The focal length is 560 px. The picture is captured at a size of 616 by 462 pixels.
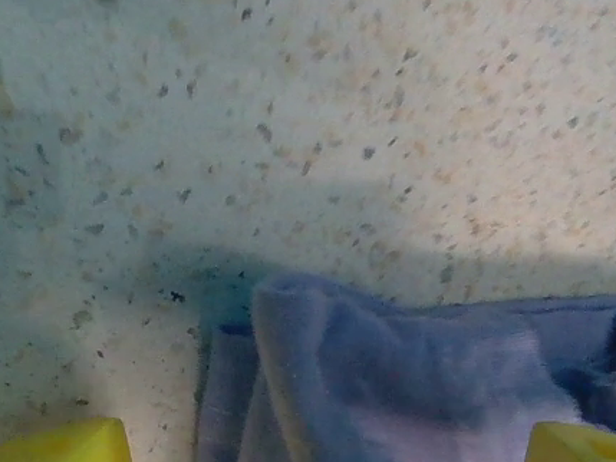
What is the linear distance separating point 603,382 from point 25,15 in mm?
168

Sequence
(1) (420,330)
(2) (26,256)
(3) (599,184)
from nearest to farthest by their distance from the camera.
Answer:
(2) (26,256) < (1) (420,330) < (3) (599,184)

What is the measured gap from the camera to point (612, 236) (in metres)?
0.176

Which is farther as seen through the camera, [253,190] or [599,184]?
[599,184]

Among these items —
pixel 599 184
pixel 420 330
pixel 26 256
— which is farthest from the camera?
pixel 599 184

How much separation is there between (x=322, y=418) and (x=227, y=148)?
0.054 metres

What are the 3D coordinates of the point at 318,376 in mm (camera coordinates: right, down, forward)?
(2, 27, 105)

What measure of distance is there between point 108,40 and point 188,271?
43mm

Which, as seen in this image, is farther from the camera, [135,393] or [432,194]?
[432,194]

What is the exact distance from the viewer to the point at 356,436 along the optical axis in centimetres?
10.8

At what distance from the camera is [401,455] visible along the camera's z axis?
0.118 metres

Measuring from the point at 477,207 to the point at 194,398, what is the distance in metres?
0.084

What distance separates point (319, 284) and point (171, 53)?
0.177 feet

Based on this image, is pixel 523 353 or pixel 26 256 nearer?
pixel 26 256

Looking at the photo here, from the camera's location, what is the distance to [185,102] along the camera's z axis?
0.103 meters

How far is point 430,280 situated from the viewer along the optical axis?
138 millimetres

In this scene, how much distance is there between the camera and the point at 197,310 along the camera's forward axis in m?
0.108

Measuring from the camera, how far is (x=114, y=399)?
10.1 centimetres

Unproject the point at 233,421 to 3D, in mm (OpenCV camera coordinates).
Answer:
(-15, 38, 112)

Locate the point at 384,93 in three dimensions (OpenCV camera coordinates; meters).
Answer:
(0.017, -0.031, 0.125)

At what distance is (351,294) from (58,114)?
0.222ft

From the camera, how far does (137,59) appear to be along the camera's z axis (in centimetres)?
9.8

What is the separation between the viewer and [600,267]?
175mm
